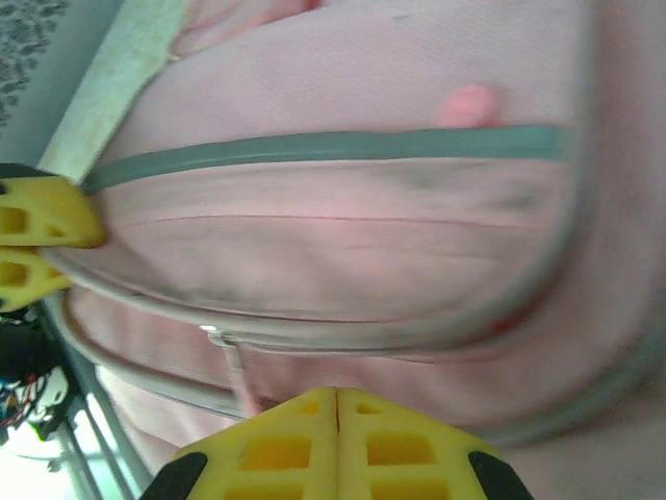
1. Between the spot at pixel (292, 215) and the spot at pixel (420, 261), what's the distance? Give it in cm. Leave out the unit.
5.1
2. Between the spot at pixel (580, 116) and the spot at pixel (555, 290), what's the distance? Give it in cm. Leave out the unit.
6.0
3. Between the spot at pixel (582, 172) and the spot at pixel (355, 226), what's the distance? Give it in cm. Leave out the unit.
7.3
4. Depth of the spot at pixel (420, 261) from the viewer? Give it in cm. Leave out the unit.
12.8
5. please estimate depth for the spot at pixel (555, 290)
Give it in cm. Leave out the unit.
11.8
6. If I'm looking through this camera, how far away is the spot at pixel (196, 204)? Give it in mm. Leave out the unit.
171
